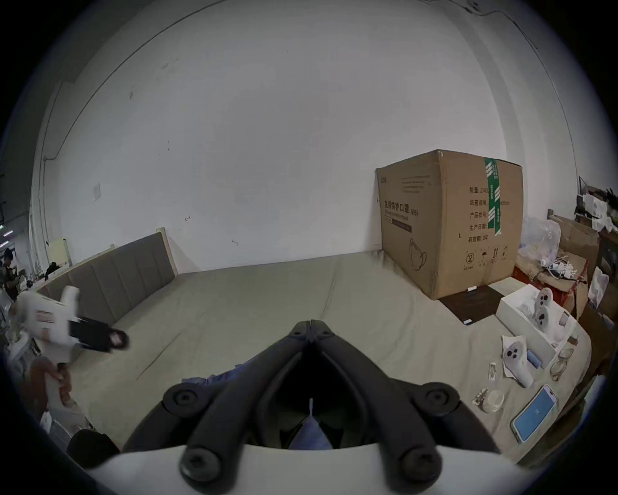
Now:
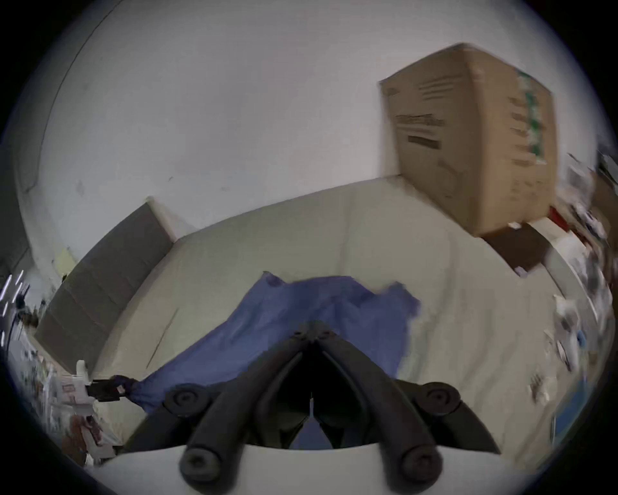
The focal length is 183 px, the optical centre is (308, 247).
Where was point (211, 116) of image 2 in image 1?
[234, 175]
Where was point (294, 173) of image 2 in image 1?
[294, 239]
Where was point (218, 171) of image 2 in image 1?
[230, 224]
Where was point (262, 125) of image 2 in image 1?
[275, 195]
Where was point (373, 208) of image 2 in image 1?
[354, 276]
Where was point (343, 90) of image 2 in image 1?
[343, 174]
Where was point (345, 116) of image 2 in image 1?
[342, 197]
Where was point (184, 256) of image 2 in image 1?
[186, 290]
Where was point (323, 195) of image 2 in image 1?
[316, 261]
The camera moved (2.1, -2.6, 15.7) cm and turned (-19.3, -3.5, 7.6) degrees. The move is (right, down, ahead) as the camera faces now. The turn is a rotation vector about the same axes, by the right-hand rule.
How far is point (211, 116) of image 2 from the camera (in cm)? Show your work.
Match in image 1: (234, 175)
Lens distortion: too large to triangulate
Depth ≈ 68.0 cm
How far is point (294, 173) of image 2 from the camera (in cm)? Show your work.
Match in image 1: (294, 239)
Lens distortion: small
Without the rotation = (294, 239) rotated by (19.3, 3.5, -7.6) degrees = (299, 175)
Parallax in x = 299 - 294 = 5 px, too small to triangulate
Depth ≈ 87.7 cm
